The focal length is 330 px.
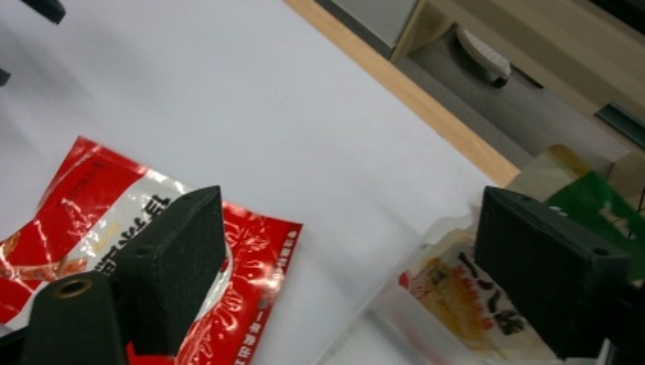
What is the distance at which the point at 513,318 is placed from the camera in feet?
0.697

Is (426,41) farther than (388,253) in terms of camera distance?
Yes

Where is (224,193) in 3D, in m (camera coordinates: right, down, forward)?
(-0.096, 0.012, 0.327)

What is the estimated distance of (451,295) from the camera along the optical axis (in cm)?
24.7

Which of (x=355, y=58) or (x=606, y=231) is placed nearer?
(x=606, y=231)

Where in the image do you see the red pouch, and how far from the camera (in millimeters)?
[78,213], 260 millimeters

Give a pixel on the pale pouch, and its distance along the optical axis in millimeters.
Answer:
(458,297), 243 millimeters

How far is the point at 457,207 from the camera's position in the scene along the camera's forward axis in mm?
401

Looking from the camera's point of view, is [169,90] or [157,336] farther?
[169,90]

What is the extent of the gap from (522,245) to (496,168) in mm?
463

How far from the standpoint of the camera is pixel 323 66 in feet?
1.578

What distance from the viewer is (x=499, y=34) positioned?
1277mm

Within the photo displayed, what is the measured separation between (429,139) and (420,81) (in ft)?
4.188

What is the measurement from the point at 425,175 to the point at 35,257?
1.265 ft

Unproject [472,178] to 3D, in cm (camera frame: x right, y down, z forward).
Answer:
(19.9, -0.5, 43.6)

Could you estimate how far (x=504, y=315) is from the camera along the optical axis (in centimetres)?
21.7

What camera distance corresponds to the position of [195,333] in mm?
244

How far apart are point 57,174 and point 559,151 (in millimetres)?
404

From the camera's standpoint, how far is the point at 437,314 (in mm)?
256
